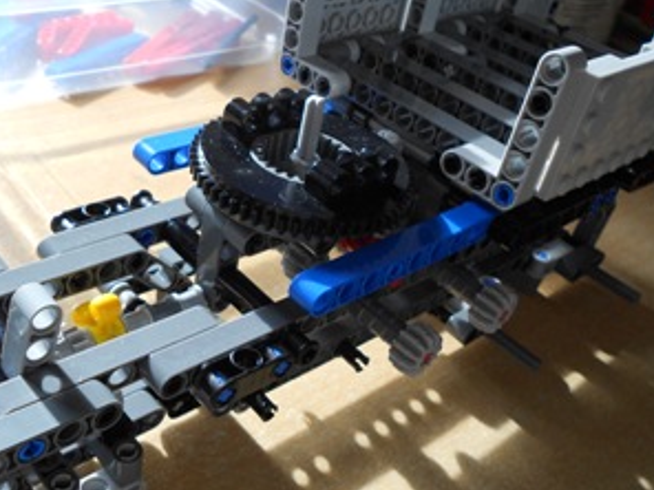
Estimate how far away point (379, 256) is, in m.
0.178
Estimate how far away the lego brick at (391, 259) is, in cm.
18.2
